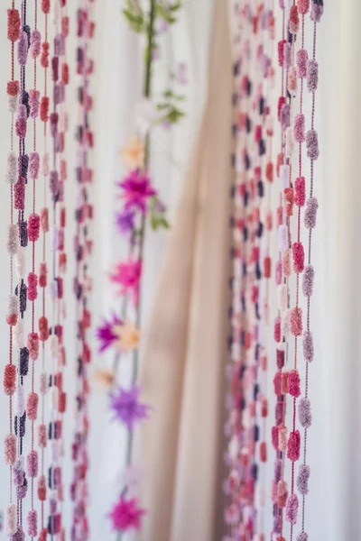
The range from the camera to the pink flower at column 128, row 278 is 4.3 ft.
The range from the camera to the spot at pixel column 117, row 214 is 4.4 ft.
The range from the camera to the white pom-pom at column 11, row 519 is 3.2 ft.
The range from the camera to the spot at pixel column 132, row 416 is 4.2 ft.
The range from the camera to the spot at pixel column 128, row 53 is 4.4 ft.
